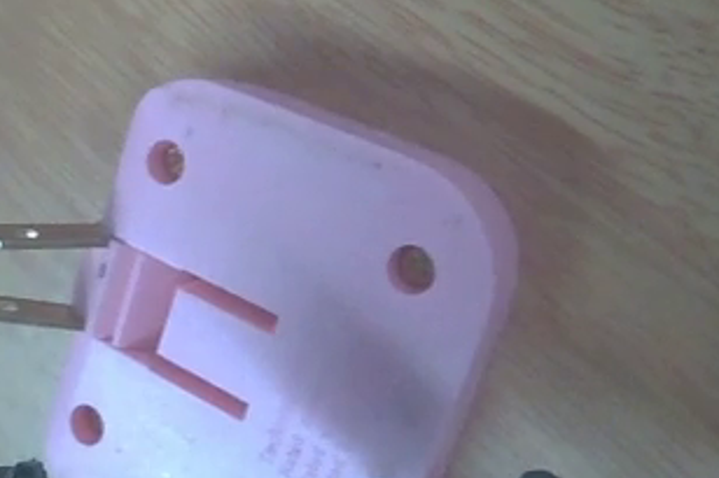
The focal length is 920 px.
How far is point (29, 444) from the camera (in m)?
0.16
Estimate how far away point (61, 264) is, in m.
0.15
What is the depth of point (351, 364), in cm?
11.2
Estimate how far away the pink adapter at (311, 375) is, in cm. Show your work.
Actual size ~ 5.6 cm
Opposite edges: (77, 286), (459, 432)
Apparent size = sqrt((459 - 77)**2 + (432 - 286)**2) = 409 px
Distance = focal length * actual size / apparent size = 920 * 5.6 / 409 = 12.6 cm
